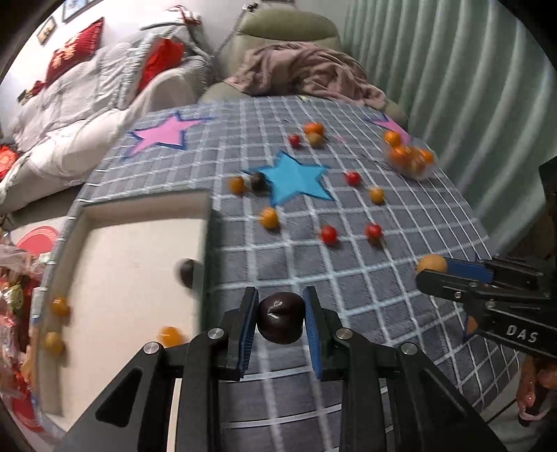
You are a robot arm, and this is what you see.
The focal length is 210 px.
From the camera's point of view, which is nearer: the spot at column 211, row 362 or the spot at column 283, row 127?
The spot at column 211, row 362.
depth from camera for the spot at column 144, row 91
641 mm.
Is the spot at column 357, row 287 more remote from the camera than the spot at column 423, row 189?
No.
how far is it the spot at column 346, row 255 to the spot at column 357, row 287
39 mm.
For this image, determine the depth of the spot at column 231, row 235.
233 mm.
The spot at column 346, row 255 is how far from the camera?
228 mm.
